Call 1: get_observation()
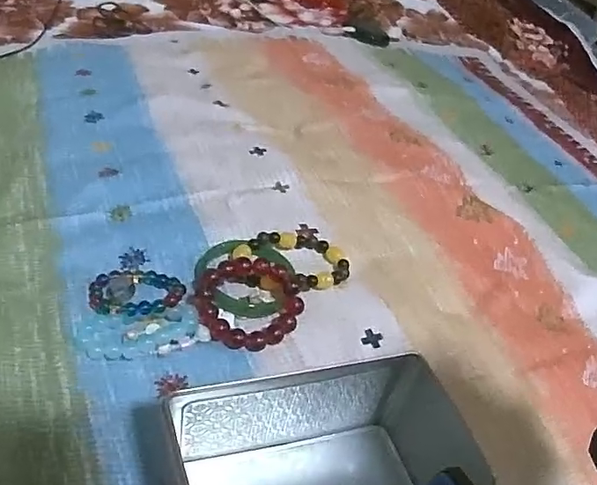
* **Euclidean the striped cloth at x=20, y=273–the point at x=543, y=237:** 19.7 in
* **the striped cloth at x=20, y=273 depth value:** 14.0 in
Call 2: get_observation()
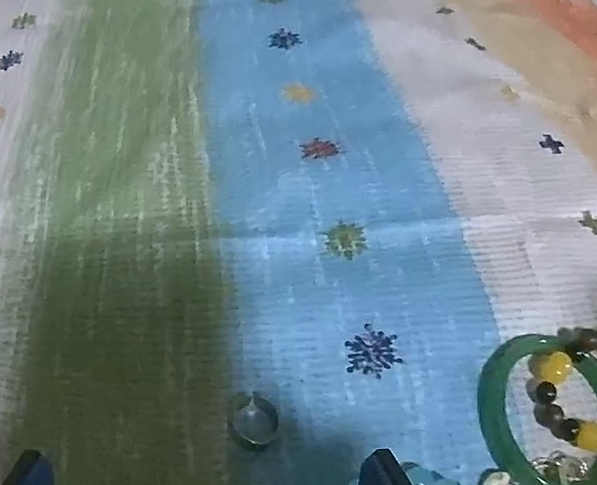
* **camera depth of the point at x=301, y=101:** 12.2 in
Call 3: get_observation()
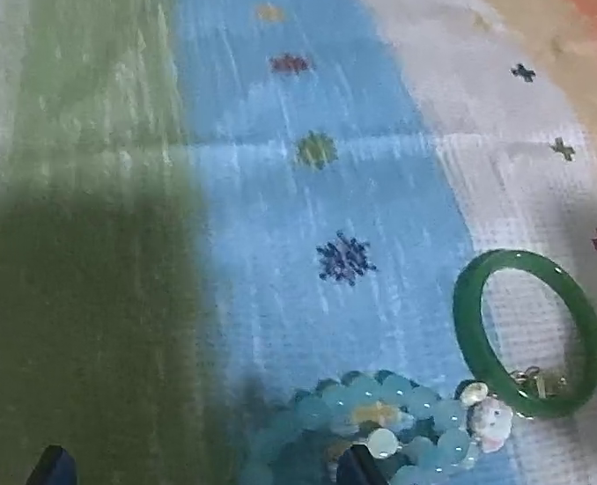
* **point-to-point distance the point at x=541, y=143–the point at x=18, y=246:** 10.4 in
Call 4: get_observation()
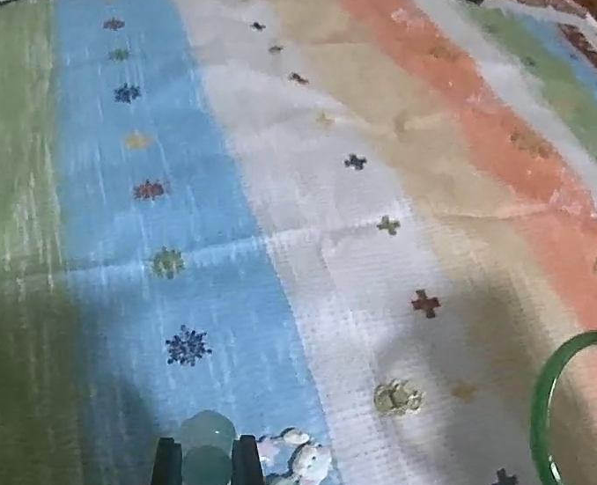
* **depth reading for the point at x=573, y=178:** 17.9 in
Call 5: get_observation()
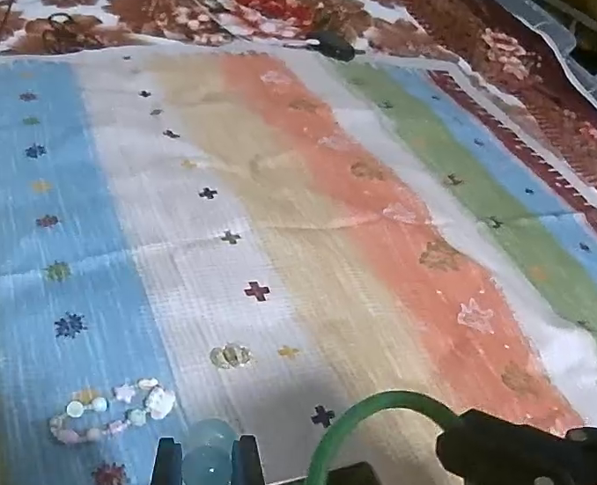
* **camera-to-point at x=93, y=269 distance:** 15.4 in
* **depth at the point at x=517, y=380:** 16.5 in
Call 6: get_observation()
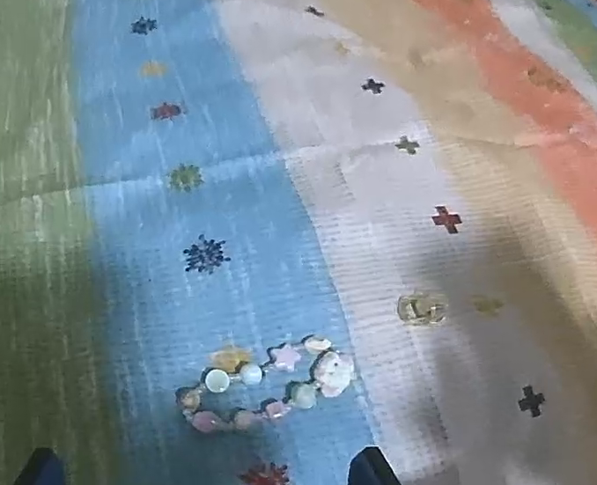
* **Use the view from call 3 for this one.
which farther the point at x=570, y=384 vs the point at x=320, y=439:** The point at x=570, y=384
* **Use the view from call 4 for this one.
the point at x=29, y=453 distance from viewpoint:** 8.4 in
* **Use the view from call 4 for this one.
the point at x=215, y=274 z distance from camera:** 11.9 in
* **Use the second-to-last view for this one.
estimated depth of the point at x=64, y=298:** 14.3 in
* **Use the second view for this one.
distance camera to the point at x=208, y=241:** 9.5 in
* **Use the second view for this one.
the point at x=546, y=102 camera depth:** 13.5 in
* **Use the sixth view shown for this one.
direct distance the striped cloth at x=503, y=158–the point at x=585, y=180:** 3.0 in
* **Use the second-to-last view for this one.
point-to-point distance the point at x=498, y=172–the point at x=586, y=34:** 28.7 in
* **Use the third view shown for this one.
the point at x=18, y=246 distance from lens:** 7.5 in
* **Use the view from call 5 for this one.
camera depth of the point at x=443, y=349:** 16.7 in
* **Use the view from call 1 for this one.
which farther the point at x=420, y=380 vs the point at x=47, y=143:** The point at x=47, y=143
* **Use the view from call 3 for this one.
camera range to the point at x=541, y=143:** 10.8 in
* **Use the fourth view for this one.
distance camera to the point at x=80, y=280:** 11.2 in
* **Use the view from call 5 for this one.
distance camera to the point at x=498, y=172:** 28.3 in
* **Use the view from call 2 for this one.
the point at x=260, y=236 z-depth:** 9.7 in
